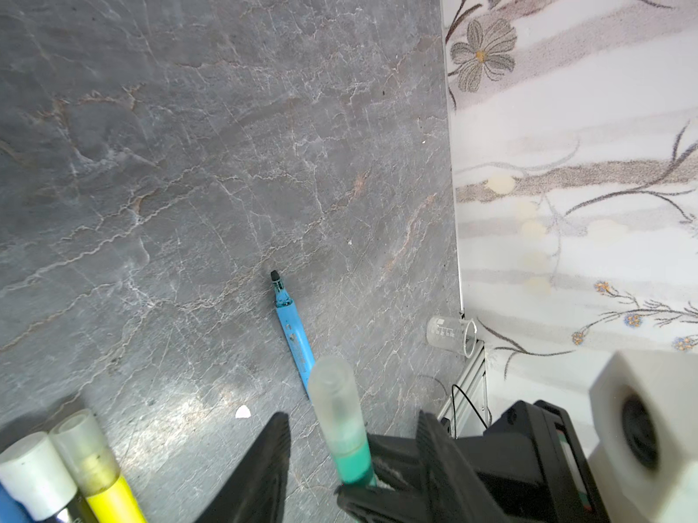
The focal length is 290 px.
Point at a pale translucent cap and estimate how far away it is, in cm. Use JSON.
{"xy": [79, 440], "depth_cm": 13.5}
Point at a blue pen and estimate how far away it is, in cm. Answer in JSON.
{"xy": [286, 307], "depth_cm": 22.0}
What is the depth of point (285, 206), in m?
0.23
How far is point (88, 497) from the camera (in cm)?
14.1
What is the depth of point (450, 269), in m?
0.49
